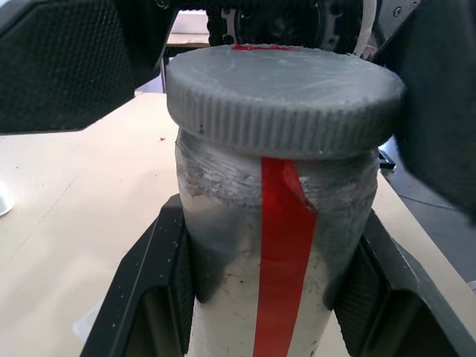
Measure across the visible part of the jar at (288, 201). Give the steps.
Real size ≈ 4.1 cm
Endpoints: (181, 201), (372, 201)
Size in pixels = 372 - 181 = 191 px
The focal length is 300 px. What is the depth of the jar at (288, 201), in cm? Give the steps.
Distance = focal length * real size / size in pixels = 300 * 4.1 / 191 = 6.4 cm
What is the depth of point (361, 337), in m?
0.06
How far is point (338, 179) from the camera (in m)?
0.06
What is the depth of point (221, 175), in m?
0.06
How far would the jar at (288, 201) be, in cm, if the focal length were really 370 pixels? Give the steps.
Distance = focal length * real size / size in pixels = 370 * 4.1 / 191 = 7.9 cm
